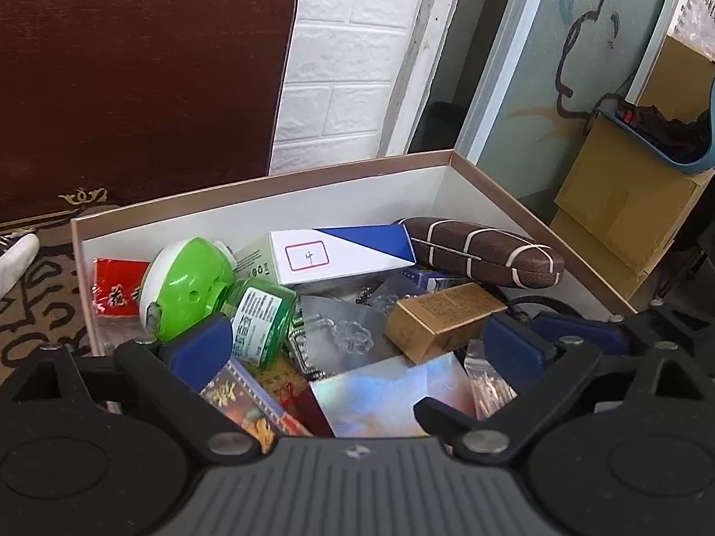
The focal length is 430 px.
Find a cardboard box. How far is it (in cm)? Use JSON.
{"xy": [426, 326], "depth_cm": 21.9}
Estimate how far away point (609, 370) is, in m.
0.08
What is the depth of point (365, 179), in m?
0.32
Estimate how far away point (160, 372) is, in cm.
8.0
